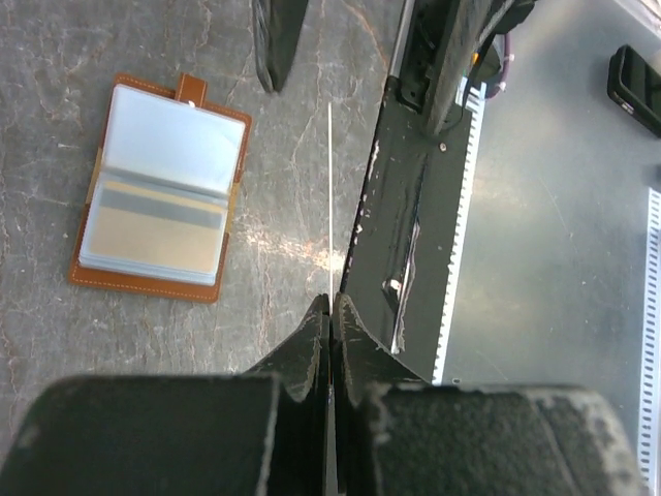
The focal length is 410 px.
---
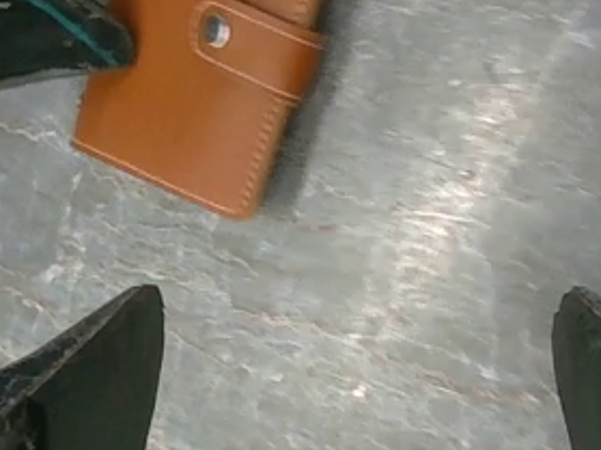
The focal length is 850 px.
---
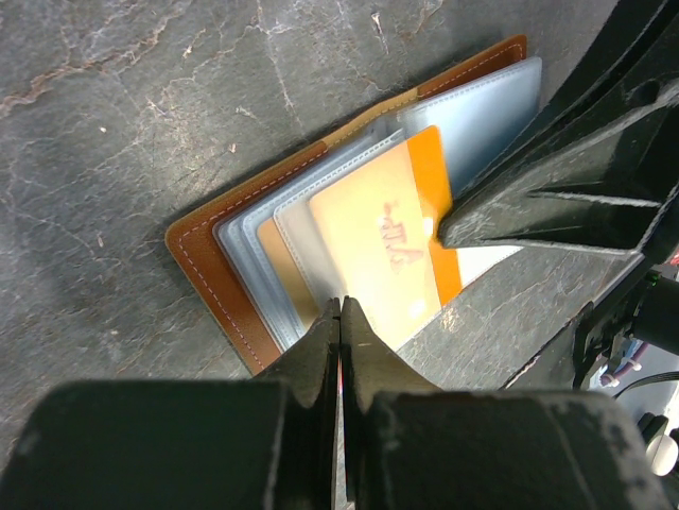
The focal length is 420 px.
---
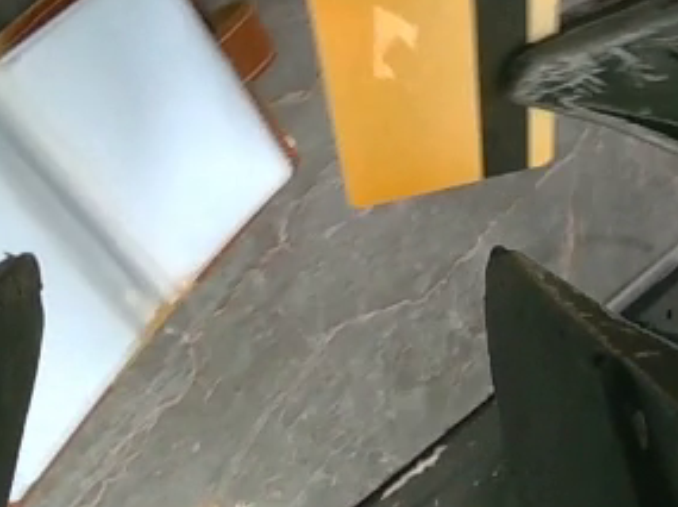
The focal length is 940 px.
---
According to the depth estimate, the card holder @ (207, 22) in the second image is 0.253 meters from the camera.
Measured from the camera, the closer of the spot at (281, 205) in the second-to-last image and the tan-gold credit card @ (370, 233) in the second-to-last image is the spot at (281, 205) in the second-to-last image.
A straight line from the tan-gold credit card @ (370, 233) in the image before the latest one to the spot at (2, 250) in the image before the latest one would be 0.104 meters long.
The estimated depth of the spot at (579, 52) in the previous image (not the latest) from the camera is 0.217 meters.
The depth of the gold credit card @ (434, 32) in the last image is 0.200 meters.
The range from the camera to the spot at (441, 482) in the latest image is 0.425 meters.
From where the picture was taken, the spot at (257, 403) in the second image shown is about 0.274 meters away.
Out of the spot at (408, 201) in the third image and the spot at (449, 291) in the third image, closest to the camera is the spot at (408, 201) in the third image.
